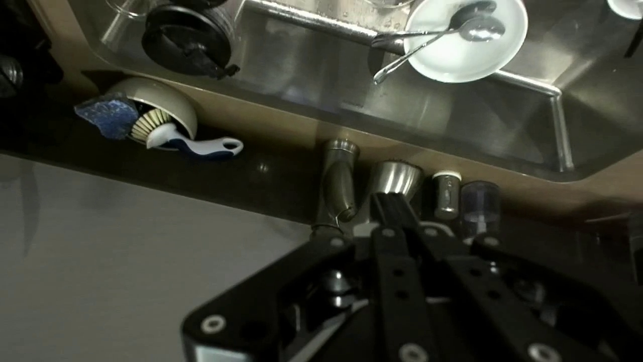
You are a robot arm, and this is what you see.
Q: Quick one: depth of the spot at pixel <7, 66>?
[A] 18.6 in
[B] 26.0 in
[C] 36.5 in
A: [A]
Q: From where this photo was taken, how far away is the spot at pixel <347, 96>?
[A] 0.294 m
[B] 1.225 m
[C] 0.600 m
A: [C]
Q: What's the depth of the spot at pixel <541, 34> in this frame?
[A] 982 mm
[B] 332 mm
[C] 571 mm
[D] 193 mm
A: [C]
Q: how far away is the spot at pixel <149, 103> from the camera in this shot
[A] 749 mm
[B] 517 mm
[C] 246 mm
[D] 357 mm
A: [B]
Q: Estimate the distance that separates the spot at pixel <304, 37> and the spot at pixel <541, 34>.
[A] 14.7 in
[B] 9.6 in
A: [A]
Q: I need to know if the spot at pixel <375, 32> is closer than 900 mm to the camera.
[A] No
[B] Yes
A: [B]
